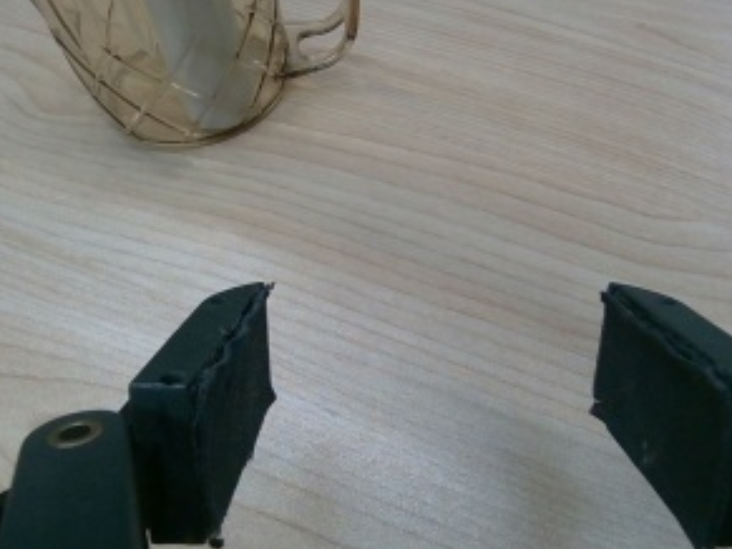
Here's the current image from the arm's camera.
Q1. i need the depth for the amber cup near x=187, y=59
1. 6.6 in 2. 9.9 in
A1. 1

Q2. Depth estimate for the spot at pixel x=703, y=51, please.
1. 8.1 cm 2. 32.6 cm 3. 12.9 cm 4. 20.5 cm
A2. 4

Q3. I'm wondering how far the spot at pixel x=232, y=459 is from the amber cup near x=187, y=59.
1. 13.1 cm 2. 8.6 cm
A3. 1

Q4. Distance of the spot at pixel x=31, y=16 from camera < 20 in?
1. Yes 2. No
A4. 1

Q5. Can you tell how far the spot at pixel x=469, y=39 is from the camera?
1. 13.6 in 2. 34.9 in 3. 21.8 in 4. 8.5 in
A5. 4

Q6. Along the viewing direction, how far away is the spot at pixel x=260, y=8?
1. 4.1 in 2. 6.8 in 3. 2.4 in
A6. 2

